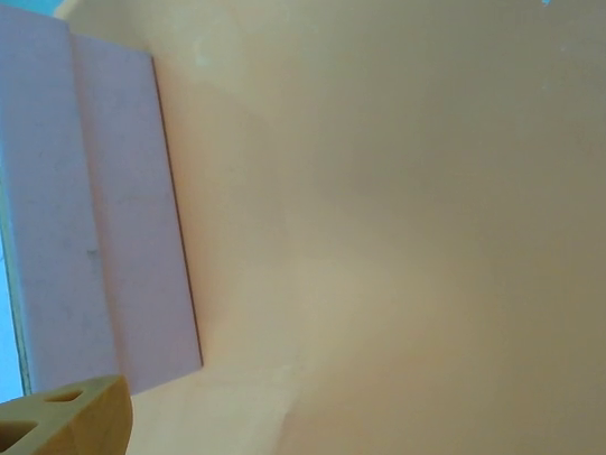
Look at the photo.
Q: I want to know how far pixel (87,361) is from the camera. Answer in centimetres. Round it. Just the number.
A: 16
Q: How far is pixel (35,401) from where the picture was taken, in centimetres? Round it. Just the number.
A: 8
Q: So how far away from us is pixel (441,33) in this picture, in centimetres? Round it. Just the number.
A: 12
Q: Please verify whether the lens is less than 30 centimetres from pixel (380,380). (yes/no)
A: Yes
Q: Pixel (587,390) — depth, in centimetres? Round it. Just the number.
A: 10
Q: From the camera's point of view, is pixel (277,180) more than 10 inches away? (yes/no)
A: No
